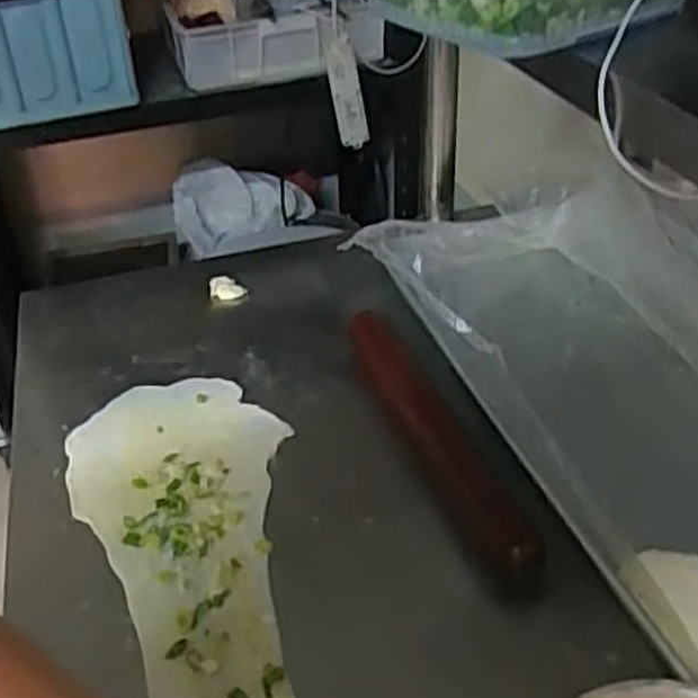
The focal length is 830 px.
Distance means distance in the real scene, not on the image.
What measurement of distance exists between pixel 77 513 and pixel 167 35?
131.6cm

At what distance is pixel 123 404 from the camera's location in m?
0.790

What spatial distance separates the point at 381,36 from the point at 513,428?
111.4 centimetres

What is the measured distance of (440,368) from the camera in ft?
2.583

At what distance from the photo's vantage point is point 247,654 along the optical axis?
57.0cm

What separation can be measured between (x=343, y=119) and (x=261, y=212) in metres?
0.560

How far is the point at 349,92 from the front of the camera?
5.251 feet

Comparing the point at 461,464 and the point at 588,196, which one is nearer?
the point at 461,464

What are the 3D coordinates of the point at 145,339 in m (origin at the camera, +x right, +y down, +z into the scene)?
(-0.228, -0.011, 0.910)

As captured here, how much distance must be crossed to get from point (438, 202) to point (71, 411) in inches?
20.44

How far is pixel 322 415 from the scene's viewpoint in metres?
0.774

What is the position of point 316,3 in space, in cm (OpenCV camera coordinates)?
(-6.7, -70.7, 169.1)

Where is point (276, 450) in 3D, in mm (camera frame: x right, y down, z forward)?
(-66, 91, 740)

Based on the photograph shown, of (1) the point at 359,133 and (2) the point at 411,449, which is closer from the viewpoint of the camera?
(2) the point at 411,449

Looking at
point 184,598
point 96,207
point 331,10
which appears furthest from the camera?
point 96,207

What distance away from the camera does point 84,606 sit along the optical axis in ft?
2.185

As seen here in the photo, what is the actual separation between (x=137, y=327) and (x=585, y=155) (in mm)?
532

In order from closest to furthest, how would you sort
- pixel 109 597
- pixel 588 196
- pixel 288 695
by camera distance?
pixel 288 695, pixel 109 597, pixel 588 196

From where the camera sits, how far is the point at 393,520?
665 millimetres

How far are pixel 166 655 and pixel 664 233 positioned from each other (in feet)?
2.079

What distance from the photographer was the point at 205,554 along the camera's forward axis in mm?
640

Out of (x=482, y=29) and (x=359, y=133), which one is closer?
(x=482, y=29)

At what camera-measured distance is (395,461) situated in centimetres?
72.3
